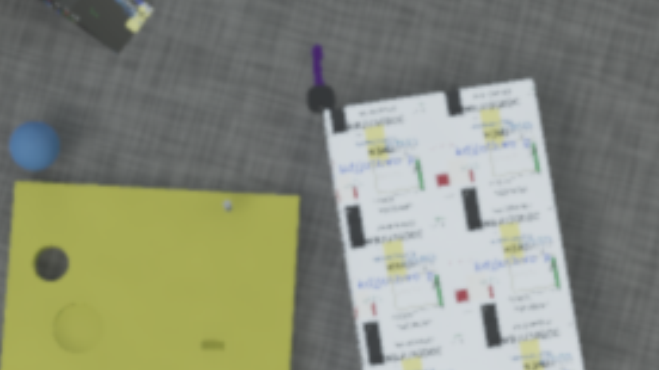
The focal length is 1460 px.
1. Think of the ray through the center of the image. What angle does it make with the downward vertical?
approx. 10°
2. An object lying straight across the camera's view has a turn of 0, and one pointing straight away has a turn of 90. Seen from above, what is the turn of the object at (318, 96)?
approx. 86°
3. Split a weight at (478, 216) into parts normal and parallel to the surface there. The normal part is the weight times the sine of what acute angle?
approx. 90°
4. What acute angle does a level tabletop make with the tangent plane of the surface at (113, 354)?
approx. 1°
